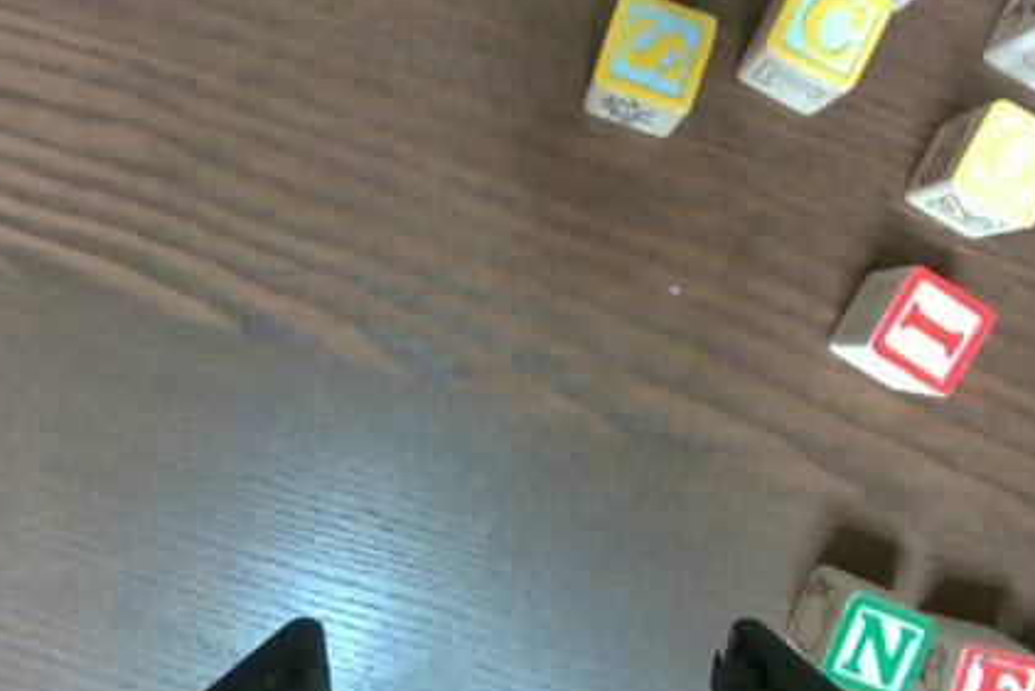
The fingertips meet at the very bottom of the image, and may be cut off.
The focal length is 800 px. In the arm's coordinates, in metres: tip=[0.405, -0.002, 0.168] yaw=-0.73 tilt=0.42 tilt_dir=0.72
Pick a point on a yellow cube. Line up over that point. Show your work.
Yellow cube: pixel (984, 185)
Where the gripper would land: (486, 464)
Gap right in the image ≈ 0.149 m
Gap up in the image ≈ 0.090 m
Image right, in the arm's axes = (cos(yaw), sin(yaw)) = (cos(-0.73), sin(-0.73)) = (0.745, -0.667)
Image up, in the arm's axes = (-sin(yaw), cos(yaw)) = (0.667, 0.745)
Move = gap right × image right + gap up × image up = 0.149 × (0.745, -0.667) + 0.090 × (0.667, 0.745) = (0.171, -0.032) m
Target = tip + move = (0.405, -0.002) + (0.171, -0.032) = (0.576, -0.034) m
Distance to move = √(0.171² + (-0.032)²) = 0.174 m
Lined up to begin with (within 0.02 m)? 0.174 ≥ 0.02, so no
